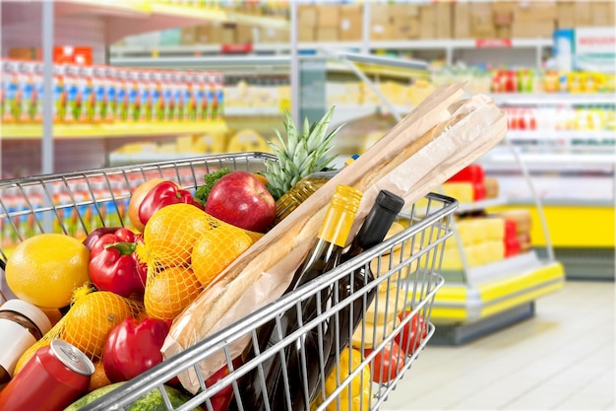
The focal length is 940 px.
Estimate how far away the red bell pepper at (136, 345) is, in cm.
119.6
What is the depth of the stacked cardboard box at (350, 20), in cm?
850.0
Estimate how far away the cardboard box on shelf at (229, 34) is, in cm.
807.8
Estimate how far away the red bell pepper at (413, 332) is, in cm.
144.4
